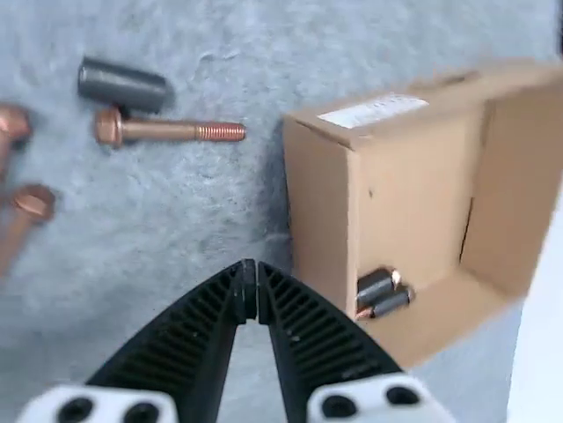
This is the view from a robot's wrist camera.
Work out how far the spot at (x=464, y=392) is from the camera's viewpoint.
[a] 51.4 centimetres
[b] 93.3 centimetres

a

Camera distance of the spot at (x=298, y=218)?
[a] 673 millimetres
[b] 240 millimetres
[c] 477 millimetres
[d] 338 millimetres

b

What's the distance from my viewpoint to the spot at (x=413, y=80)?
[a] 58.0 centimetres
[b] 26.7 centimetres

b

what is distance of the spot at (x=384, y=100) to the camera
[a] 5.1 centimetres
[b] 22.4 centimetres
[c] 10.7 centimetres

b

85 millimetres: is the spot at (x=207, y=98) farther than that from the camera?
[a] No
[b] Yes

b

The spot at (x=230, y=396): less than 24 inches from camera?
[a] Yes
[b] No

a

